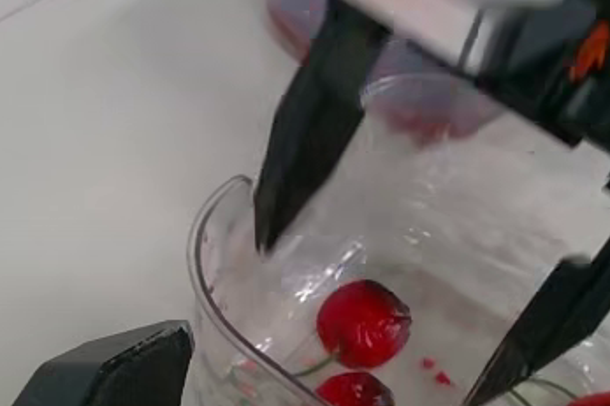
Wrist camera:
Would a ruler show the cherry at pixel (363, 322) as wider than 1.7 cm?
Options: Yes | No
Yes
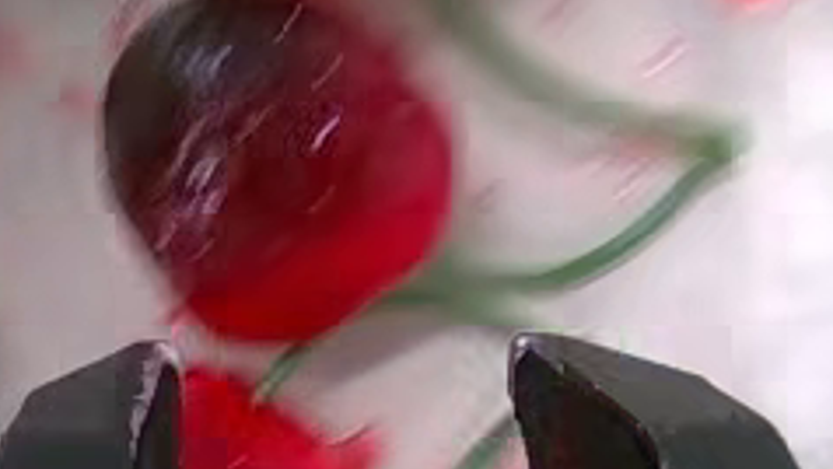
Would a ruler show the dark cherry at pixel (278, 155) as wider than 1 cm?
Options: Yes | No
Yes
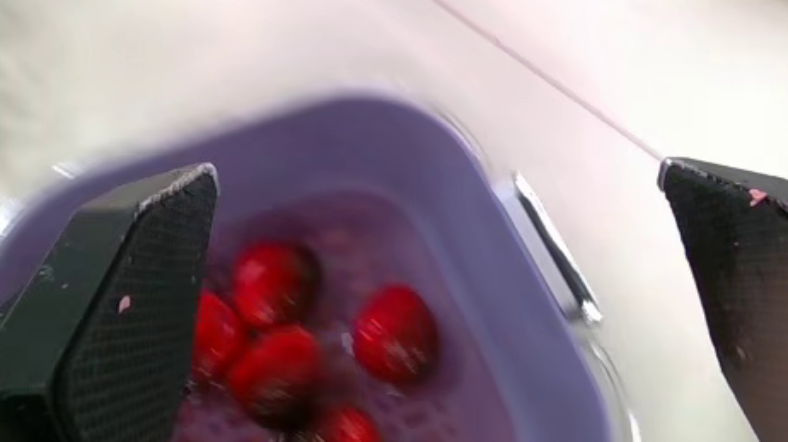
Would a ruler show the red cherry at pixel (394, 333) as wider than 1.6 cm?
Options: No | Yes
Yes
